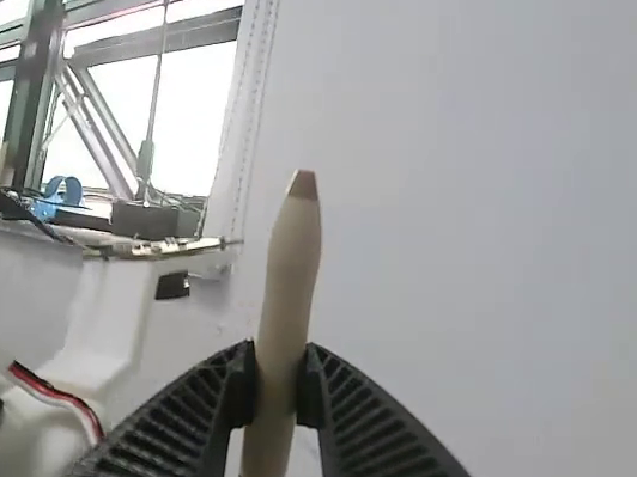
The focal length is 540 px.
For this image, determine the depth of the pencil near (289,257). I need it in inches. ~4.6 inches.
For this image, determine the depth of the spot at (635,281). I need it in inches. ~18.6 inches.
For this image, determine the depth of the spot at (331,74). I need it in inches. ~27.5 inches.
